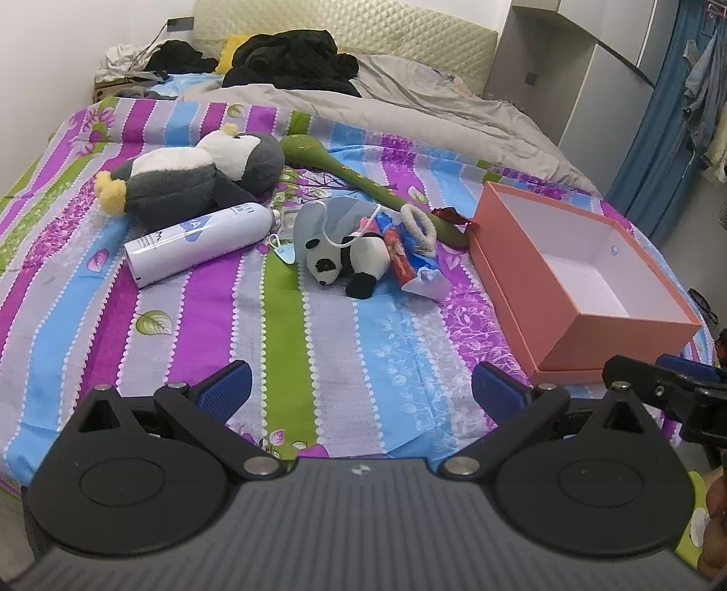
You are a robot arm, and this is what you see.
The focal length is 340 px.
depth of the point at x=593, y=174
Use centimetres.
Approximately 191.8 cm.
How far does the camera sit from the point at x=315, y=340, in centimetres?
35.3 cm, roughly.
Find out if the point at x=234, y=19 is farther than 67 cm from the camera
yep
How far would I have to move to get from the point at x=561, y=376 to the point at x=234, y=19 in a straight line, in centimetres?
About 208.3 cm, straight-line.
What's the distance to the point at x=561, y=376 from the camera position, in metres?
I'd estimate 0.343 m.
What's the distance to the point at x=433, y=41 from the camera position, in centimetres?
Maybe 159.4 cm.
